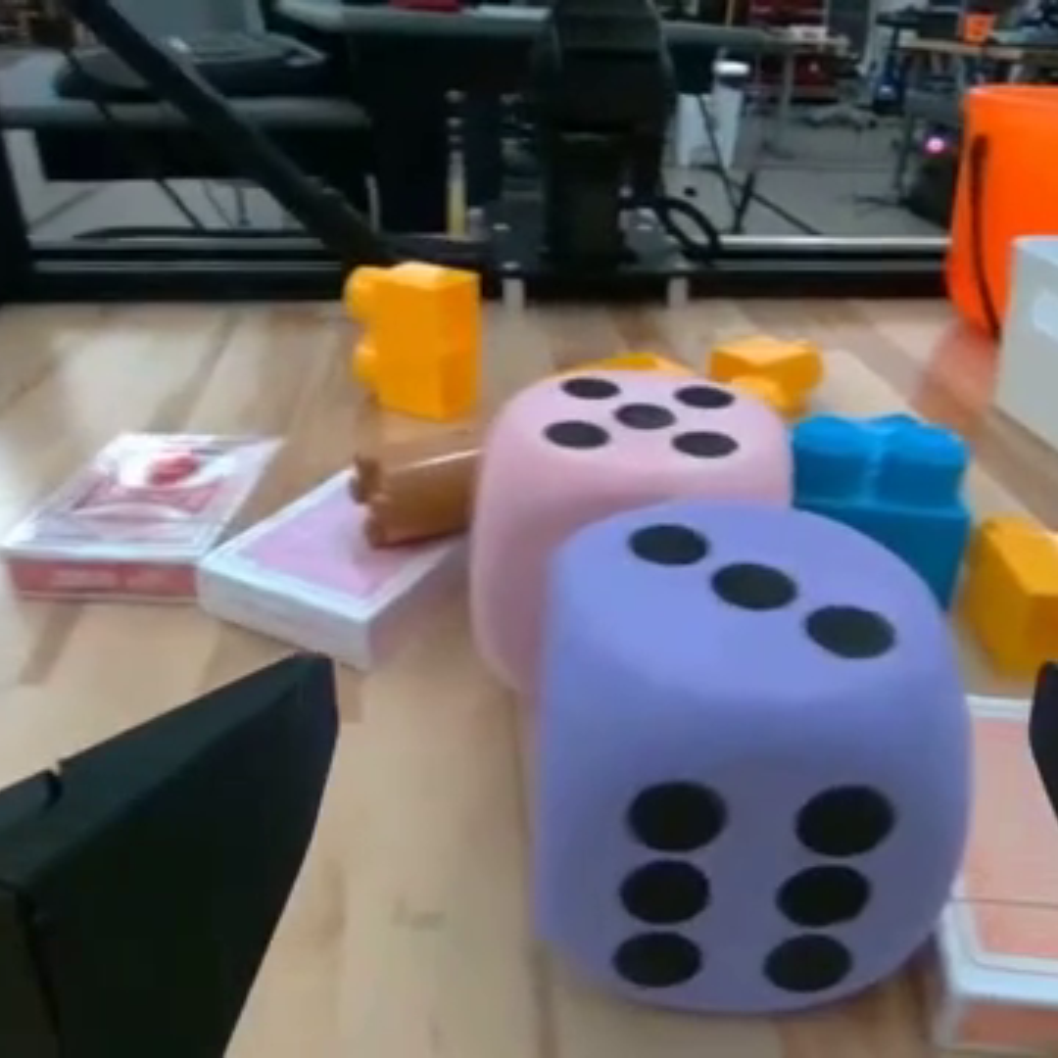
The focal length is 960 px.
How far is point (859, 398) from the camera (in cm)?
49.7
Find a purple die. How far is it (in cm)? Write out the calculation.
Position in the image: (753, 762)
Endpoints: (539, 756), (968, 756)
Size in pixels = 968 - 539 = 429 px
True size ~ 7.6 cm
Distance from the camera = focal length * true size / size in pixels = 960 * 7.6 / 429 = 17.0 cm
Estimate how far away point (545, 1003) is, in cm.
19.4
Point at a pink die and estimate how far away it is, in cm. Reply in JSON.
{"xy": [609, 442], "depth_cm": 24.8}
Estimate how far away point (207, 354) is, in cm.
51.0
